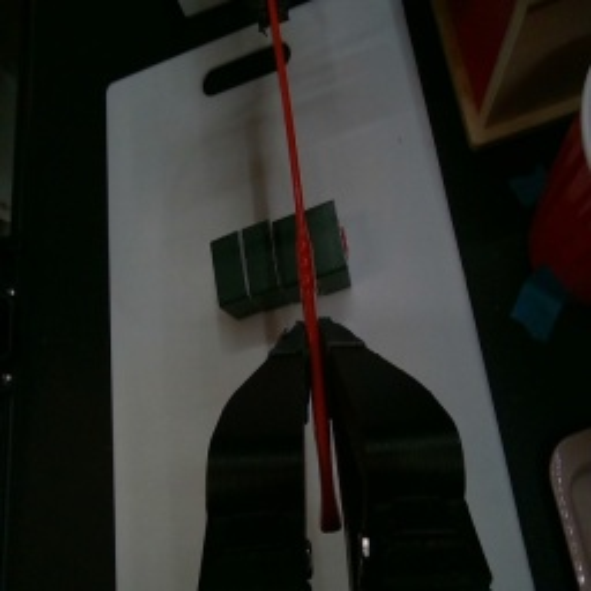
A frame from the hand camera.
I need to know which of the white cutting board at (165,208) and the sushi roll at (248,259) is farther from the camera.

the white cutting board

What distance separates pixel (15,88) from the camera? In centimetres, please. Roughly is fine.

approximately 38 cm

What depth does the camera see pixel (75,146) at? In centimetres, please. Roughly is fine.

approximately 35 cm

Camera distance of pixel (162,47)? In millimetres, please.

approximately 347 mm

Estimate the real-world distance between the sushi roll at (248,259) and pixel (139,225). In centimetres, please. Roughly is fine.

approximately 12 cm

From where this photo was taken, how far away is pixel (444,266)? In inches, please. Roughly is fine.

approximately 10 in

